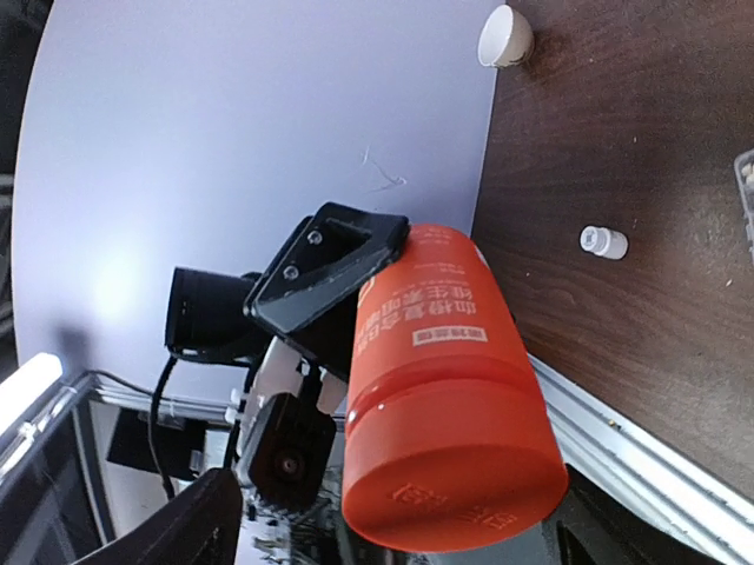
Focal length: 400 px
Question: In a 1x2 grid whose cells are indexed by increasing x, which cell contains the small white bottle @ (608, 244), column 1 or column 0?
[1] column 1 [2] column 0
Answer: 1

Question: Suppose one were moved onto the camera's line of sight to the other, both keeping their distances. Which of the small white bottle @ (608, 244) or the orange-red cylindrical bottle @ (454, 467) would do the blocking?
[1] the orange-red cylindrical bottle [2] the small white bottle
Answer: 1

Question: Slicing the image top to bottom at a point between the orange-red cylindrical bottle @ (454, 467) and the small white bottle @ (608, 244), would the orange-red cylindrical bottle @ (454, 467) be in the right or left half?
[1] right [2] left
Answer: 2

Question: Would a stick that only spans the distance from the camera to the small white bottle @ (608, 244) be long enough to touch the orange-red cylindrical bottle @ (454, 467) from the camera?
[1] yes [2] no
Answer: 1

